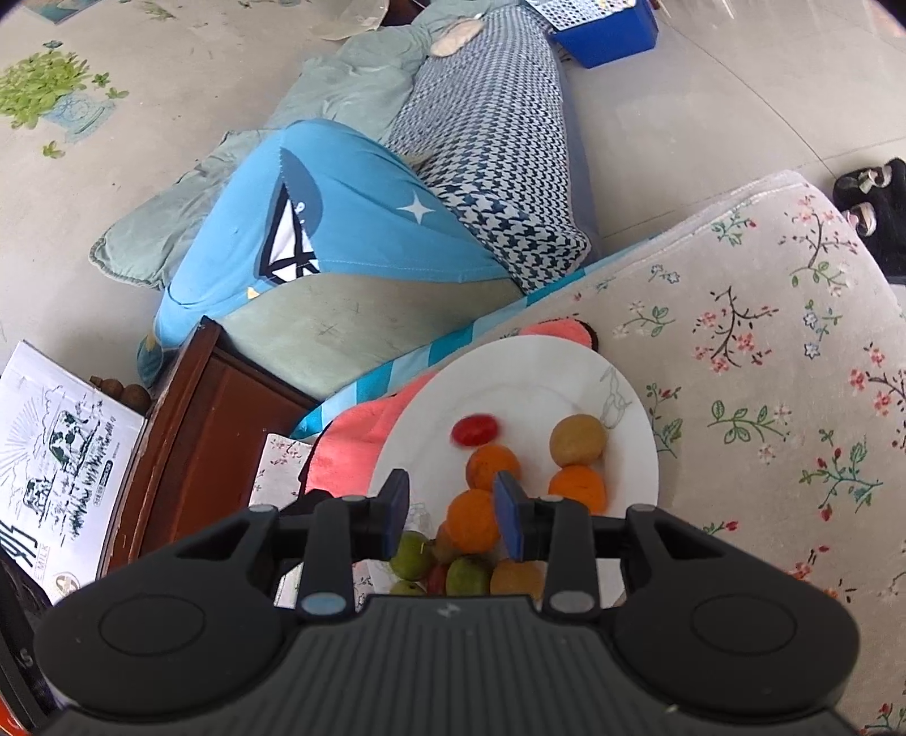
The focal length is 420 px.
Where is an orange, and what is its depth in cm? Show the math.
Pixel: (473, 520)
Edges: (463, 492), (475, 554)
Size in the image = sqrt((475 - 463)^2 + (554 - 492)^2) = 63 px
Real size: about 3.3 cm
Distance = focal length * real size / size in the image = 420 * 3.3 / 63 = 22.0 cm
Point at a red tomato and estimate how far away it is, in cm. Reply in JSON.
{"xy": [475, 429], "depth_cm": 27.1}
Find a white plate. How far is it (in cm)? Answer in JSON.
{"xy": [633, 396], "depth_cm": 20.3}
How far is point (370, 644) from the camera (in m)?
0.048
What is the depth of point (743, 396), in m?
0.177
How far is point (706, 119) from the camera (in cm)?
70.9
